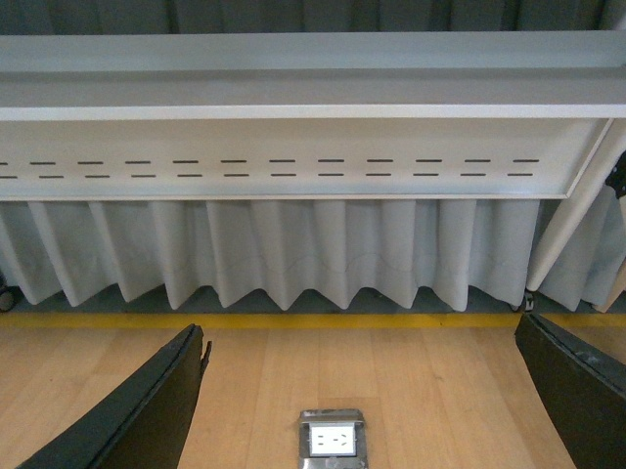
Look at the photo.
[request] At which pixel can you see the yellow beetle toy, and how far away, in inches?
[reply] This photo doesn't show any yellow beetle toy.
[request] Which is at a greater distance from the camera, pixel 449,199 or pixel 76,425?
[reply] pixel 449,199
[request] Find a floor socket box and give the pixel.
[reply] 333,440
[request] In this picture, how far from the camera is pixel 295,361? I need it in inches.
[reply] about 32.0 inches
